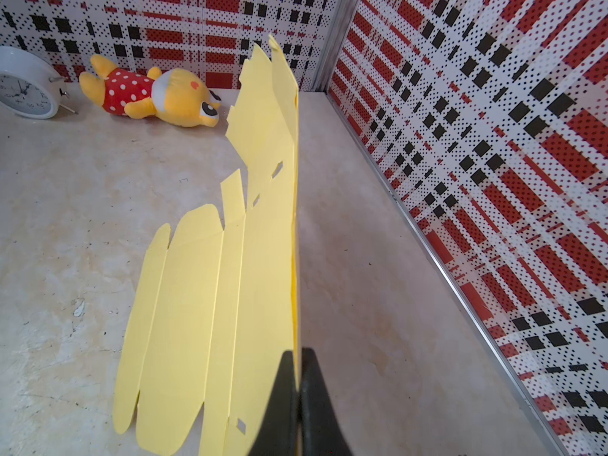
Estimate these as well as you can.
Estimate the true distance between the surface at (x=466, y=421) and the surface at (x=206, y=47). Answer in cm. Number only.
79.8
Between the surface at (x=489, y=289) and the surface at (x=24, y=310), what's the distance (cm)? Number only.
69.2
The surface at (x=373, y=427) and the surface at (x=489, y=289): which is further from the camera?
surface at (x=489, y=289)
